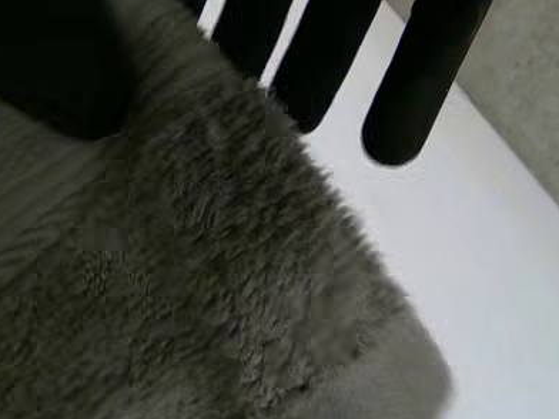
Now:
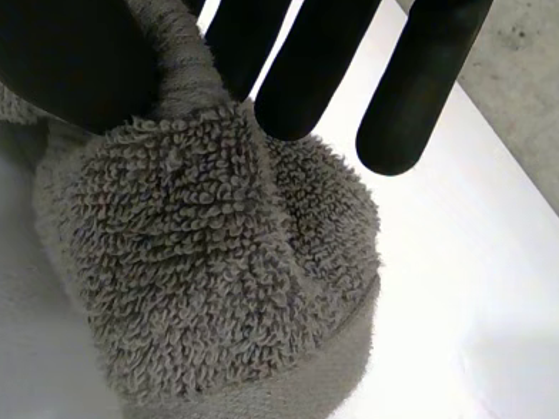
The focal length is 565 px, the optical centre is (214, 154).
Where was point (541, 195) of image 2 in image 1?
out of view
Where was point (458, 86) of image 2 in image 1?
[539, 187]
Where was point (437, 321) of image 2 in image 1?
out of view
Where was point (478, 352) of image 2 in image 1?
out of view
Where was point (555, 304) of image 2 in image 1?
out of view
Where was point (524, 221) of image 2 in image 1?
out of view
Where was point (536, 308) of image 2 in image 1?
out of view
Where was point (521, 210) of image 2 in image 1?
out of view
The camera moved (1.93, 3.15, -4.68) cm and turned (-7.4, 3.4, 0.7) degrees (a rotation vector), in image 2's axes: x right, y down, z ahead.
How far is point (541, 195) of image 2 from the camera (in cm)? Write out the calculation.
In image 1: out of view, so can't triangulate
Estimated depth ≈ 57.3 cm
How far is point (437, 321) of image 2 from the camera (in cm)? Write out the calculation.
In image 1: out of view, so can't triangulate
Estimated depth ≈ 28.7 cm
